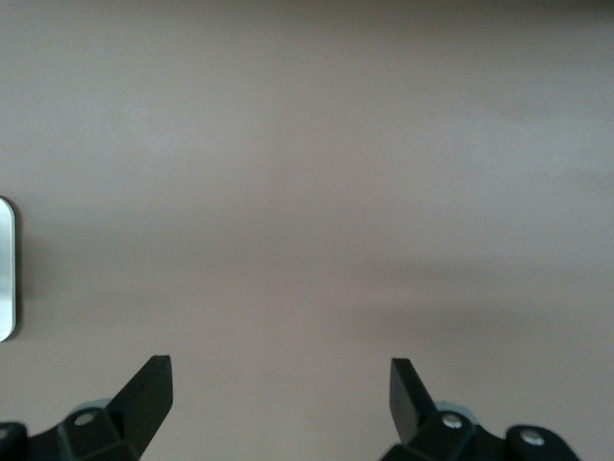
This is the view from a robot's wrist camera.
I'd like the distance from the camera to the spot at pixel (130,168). 52.6 centimeters
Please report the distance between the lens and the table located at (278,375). 57.0 centimeters
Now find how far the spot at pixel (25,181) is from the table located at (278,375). 46.5 centimeters
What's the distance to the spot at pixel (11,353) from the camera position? 55.6 centimeters
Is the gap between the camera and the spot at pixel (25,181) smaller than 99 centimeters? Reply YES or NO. YES
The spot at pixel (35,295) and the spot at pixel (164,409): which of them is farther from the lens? the spot at pixel (35,295)
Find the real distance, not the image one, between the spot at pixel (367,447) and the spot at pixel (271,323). 25.7 centimeters
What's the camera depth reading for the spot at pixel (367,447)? 58.9 centimeters
